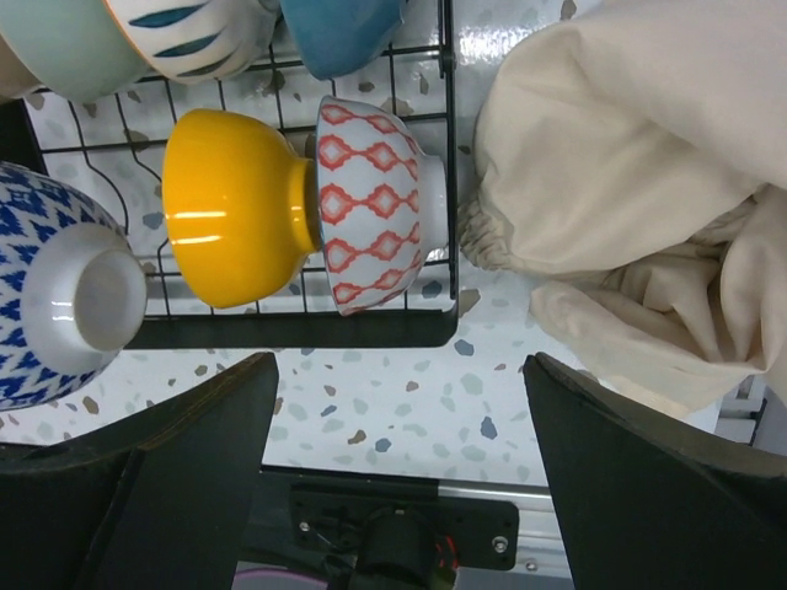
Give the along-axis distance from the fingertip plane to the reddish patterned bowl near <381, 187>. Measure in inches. Approximately 3.7 inches.
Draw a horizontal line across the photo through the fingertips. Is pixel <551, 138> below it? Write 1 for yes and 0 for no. 0.
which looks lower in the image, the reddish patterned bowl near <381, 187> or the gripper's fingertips The gripper's fingertips.
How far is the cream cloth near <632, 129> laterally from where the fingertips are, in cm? Right 11.1 centimeters.
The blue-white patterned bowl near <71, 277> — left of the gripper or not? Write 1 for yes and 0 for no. 1
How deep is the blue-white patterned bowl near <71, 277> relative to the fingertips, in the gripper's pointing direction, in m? Approximately 0.052 meters.
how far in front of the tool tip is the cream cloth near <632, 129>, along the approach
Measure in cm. Approximately 13.0 centimeters.
